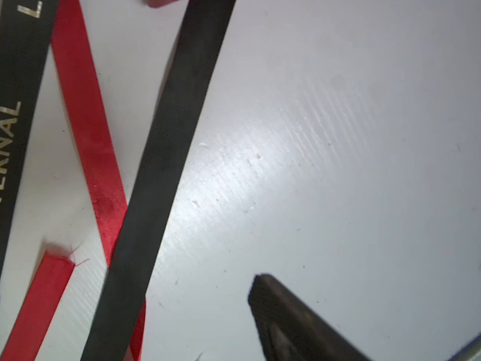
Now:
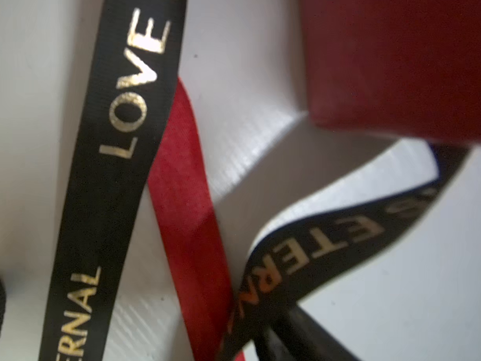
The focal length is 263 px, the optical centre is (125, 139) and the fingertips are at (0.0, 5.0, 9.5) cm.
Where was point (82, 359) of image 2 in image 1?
[5, 177]
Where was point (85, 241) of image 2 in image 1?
[9, 81]
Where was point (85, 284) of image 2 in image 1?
[8, 115]
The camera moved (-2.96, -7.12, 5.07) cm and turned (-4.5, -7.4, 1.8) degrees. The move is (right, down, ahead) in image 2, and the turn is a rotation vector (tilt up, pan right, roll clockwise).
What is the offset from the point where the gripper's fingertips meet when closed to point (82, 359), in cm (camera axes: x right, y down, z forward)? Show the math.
In image 1: (5, 177)
Lens distortion: small
With the camera's turn undone = (5, 177) rotated by (4.5, 7.4, -1.8) degrees = (46, 158)
Shift in y = 158 - 359 = -201 px
Pixels from centre = 158 - 139 = 19 px
Depth = (focal length * move down - pixels from centre * move ahead) / shift = (263 * (-7.12) - 19 * 5.07) / (-201) = (-1872.56 - 96.33) / (-201) = -1968.89 / (-201) = 9.8 cm
Right of the camera ~ -1.6 cm
Down from the camera ~ 7.7 cm
From the fingertips = (right, down, depth) - fingertips = (-1.6, 7.7, 9.8) - (0.0, 5.0, 9.5) = (-1.6, 2.7, 0.3) cm
Is that point where the fingertips would close? no
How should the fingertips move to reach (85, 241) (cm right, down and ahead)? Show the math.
In image 1: (9, 81)
Lens distortion: small
With the camera's turn undone = (9, 81) rotated by (4.5, 7.4, -1.8) degrees = (44, 65)
Shift in y = 65 - 241 = -176 px
Pixels from centre = 65 - 139 = -74 px
Depth = (focal length * move down - pixels from centre * move ahead) / shift = (263 * (-7.12) - (-74) * 5.07) / (-176) = (-1872.56 - (-375.18)) / (-176) = -1497.38 / (-176) = 8.5 cm
Right of the camera ~ -1.3 cm
Down from the camera ~ 3.1 cm
From the fingertips = (right, down, depth) - fingertips = (-1.3, 3.1, 8.5) - (0.0, 5.0, 9.5) = (-1.3, -1.9, -1.0) cm
Is that point where the fingertips would close? no
